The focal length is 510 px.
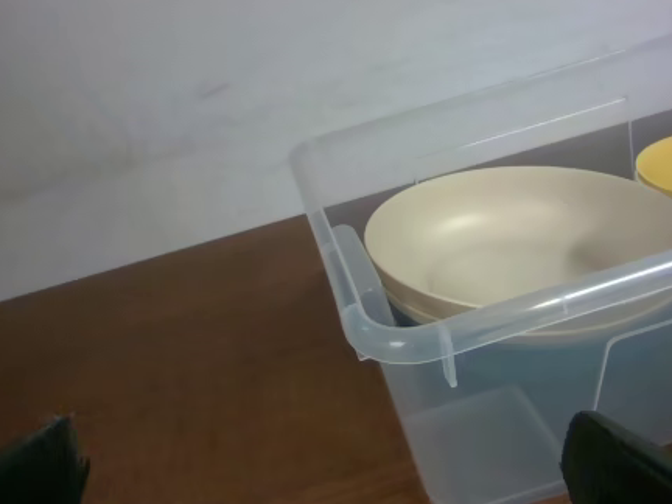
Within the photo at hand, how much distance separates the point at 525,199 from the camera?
0.409 m

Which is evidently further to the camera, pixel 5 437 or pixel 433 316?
pixel 5 437

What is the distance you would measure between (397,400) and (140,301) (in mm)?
405

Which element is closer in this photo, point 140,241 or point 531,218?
point 531,218

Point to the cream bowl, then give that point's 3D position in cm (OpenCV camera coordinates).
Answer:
(531, 248), at (15.1, -0.3, 39.2)

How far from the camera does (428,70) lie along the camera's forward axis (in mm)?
575

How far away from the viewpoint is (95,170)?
0.573 meters

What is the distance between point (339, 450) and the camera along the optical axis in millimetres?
305

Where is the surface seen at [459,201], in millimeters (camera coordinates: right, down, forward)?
(100, -41, 413)

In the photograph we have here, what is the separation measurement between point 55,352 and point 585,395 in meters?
0.468

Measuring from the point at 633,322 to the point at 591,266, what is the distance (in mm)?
175

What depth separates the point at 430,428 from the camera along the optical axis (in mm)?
210

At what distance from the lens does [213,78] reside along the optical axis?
0.548 metres

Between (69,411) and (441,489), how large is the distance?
30.9cm

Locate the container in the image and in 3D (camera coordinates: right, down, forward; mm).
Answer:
(364, 299), at (12, 19, 204)

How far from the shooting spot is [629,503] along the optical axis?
0.076 metres

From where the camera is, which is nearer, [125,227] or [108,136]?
[108,136]

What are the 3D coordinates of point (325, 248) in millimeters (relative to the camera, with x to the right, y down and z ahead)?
(-5, -2, 246)

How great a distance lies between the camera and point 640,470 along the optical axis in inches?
2.88
